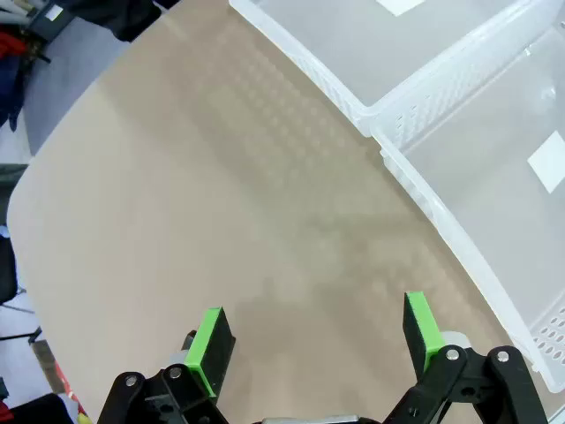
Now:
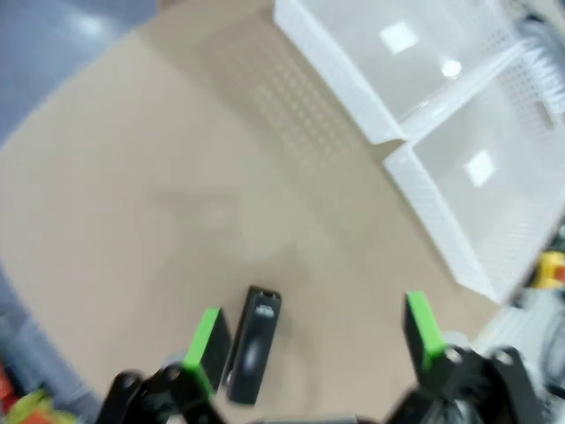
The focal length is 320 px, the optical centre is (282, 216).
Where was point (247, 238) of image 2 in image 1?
[201, 265]
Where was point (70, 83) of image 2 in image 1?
[69, 116]
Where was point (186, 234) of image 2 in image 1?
[145, 258]
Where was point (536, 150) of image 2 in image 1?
out of view
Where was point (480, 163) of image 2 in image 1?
[550, 154]
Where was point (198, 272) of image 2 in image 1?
[154, 299]
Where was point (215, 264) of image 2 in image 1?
[170, 293]
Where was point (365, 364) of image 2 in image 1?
out of view
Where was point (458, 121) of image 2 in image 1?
[508, 90]
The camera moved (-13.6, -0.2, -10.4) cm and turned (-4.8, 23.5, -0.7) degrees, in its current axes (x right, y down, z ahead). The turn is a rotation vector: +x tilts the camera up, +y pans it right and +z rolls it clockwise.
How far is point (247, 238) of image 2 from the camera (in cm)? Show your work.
Match in image 1: (201, 265)
Lens distortion: small
Without the rotation = (201, 265) rotated by (4.8, -23.5, 0.7) degrees = (36, 243)
Disparity in x = 36 − 247 = -211 px
Pixels from centre = 36 − 282 = -246 px
Depth = (focal length × move right − pixels from centre × move ahead) / disparity = (320 × (-13.6) − (-246) × (-10.4)) / (-211) = (-4352 − 2558.4) / (-211) = -6910.4 / (-211) = 32.8 cm
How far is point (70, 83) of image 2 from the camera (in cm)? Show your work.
Match in image 1: (69, 116)
Lens distortion: too large to triangulate
Depth ≈ 29.1 cm
